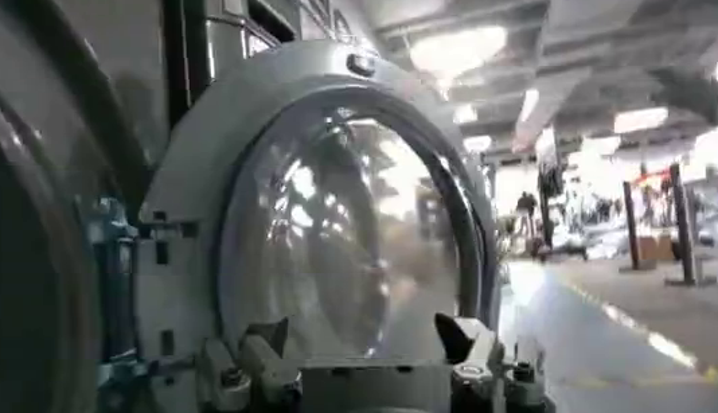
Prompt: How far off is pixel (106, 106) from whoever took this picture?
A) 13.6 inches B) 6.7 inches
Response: A) 13.6 inches

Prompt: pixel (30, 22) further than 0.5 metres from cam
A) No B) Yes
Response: A) No

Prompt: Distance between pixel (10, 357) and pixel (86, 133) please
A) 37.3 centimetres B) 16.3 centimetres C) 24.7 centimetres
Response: B) 16.3 centimetres

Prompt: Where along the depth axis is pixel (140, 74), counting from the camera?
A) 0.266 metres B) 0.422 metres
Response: B) 0.422 metres

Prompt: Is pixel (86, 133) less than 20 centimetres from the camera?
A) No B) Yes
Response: A) No

